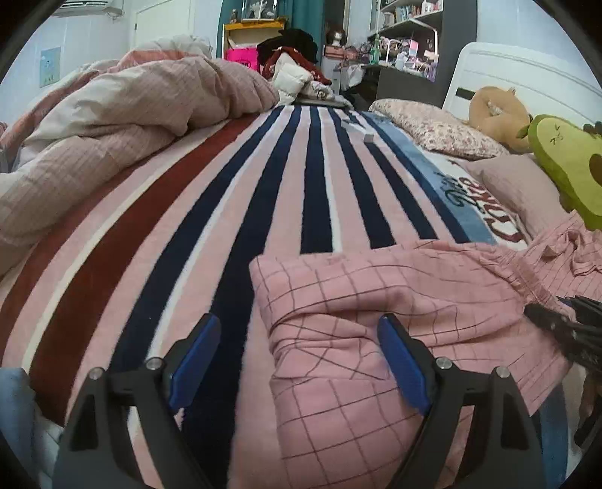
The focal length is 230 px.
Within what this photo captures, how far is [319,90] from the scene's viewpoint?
1.359 metres

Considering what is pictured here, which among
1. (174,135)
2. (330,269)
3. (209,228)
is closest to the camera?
(330,269)

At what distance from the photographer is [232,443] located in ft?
0.315

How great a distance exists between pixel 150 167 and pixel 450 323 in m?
0.497

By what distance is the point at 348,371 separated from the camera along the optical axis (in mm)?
102

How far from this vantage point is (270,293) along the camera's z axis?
0.139 meters

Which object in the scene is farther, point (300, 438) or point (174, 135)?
point (174, 135)

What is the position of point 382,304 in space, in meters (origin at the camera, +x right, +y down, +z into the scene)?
(0.049, 0.030, 0.127)

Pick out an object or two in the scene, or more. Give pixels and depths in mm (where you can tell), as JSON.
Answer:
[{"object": "rumpled beige checked duvet", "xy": [124, 112], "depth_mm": 290}, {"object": "white padded headboard", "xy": [527, 71]}]

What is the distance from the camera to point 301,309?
0.125m

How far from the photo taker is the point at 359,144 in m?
0.505

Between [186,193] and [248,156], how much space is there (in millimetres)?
159

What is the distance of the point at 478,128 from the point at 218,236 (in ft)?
3.223

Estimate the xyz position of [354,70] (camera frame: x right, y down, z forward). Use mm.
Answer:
(366, -1211, 1137)

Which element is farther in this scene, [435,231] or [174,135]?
[174,135]

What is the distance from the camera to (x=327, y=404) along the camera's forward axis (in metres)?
0.085

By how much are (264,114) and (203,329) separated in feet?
2.573

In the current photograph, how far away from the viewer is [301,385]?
9.4 cm
